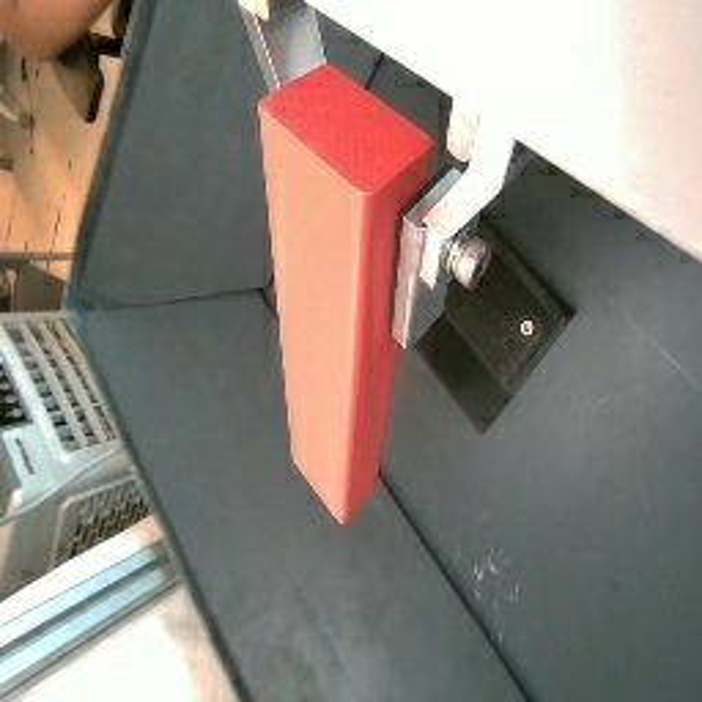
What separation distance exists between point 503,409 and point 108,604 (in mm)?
417

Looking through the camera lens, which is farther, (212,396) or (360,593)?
(212,396)

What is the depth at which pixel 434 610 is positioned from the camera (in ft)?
1.390

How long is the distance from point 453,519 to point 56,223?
2561mm

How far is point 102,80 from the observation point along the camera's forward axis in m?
0.740

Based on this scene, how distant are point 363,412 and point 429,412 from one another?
0.973 ft

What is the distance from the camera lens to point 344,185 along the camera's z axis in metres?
0.101

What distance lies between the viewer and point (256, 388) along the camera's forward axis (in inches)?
20.01

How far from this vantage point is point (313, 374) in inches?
6.26

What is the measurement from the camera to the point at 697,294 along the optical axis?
1.041 feet

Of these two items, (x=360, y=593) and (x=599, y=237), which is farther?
(x=360, y=593)

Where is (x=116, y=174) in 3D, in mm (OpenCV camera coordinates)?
(-255, -149, 477)

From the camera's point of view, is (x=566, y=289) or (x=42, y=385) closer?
(x=566, y=289)

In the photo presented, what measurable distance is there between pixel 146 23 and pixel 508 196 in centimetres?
37.4

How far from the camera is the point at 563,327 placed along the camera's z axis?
36.3 cm

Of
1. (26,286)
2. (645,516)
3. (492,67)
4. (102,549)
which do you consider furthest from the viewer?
(26,286)

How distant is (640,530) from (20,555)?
105.2cm

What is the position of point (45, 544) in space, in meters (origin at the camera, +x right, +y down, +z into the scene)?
(-0.623, 0.304, 0.886)

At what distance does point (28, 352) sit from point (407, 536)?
101.3cm

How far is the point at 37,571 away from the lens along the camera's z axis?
0.915 meters

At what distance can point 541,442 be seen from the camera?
0.384 metres

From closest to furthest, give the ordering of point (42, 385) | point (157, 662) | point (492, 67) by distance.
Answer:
1. point (492, 67)
2. point (157, 662)
3. point (42, 385)

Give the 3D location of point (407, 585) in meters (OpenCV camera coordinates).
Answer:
(0.065, 0.178, 0.431)
